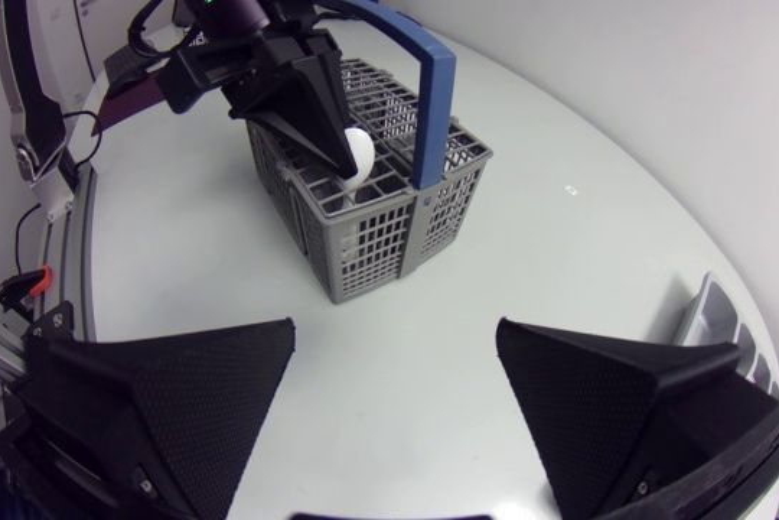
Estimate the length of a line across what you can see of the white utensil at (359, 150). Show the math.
Real span ≈ 3.7 cm
Opposite edges: (356, 187), (361, 128)
Span in pixels = √((361 - 356)² + (187 - 128)²) = 59 px
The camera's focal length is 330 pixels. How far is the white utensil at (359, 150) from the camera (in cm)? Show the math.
Depth = focal length × real span / span in pixels = 330 × 3.7 / 59 = 20.7 cm
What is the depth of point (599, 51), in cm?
49.0
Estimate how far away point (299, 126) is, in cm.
18.1
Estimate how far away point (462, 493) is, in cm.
19.5
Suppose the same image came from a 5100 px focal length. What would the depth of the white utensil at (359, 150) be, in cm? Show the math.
Depth = focal length × real span / span in pixels = 5100 × 3.7 / 59 = 319.8 cm
